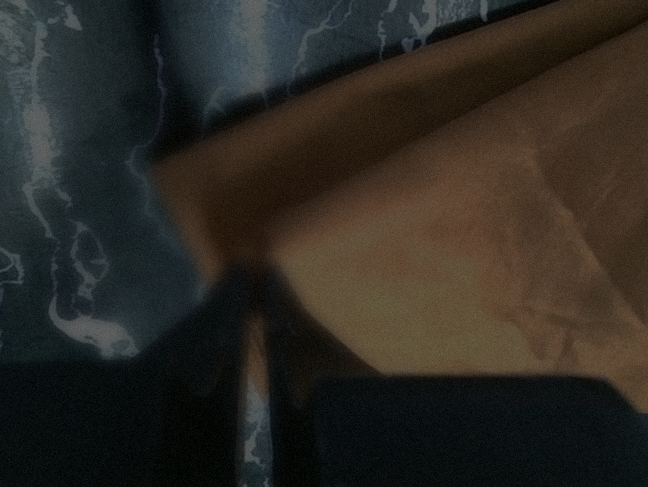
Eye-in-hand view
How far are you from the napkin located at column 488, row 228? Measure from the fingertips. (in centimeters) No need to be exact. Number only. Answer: 12
